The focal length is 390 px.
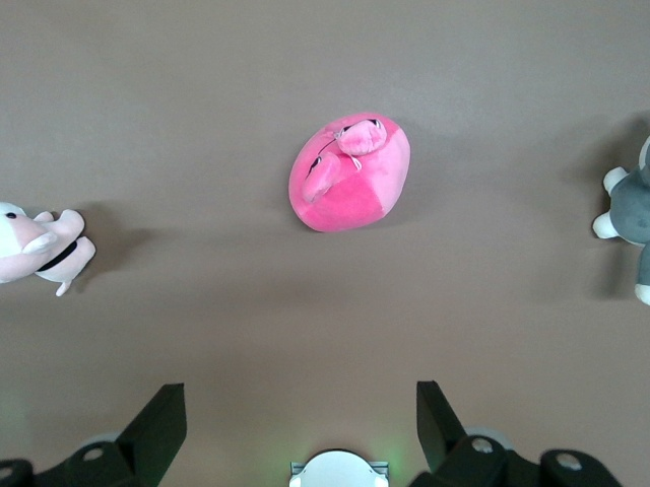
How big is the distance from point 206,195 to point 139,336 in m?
0.294

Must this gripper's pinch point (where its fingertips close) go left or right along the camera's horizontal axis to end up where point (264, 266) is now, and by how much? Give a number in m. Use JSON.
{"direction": "left", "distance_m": 0.097}

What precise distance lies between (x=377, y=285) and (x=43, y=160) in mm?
603

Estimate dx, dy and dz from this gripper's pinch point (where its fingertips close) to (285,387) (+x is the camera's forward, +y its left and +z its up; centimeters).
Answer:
(55.5, 6.5, -20.1)

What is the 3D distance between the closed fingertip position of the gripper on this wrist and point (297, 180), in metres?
0.396

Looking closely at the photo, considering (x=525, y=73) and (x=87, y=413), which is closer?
(x=525, y=73)

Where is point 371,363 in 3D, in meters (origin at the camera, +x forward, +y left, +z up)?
(0.699, -0.078, -0.211)

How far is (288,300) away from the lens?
26.94 inches

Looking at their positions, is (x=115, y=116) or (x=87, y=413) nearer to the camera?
(x=115, y=116)

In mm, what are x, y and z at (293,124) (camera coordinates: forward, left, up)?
(623, 55, 192)

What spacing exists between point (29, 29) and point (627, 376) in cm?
114.3

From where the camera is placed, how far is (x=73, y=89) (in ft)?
2.067

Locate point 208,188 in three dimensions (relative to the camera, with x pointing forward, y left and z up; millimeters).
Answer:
(651, 197, 95)

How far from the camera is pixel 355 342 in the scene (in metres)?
0.693

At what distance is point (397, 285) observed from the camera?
667mm

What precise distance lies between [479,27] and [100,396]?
917 mm

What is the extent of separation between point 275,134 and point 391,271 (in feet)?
0.965

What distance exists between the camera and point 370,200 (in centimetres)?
51.6

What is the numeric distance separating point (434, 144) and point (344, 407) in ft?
1.601

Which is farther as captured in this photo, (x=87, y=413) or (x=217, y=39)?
(x=87, y=413)

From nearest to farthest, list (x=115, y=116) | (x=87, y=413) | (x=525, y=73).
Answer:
(x=525, y=73) → (x=115, y=116) → (x=87, y=413)

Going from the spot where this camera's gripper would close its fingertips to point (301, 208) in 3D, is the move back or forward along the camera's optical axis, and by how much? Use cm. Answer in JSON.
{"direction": "forward", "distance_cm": 38.1}

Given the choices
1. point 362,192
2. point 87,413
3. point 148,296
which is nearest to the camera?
point 362,192

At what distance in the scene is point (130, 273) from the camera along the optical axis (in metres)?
0.690

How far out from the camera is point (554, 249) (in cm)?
64.0

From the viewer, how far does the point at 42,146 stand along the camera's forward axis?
652 mm

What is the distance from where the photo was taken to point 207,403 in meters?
0.735
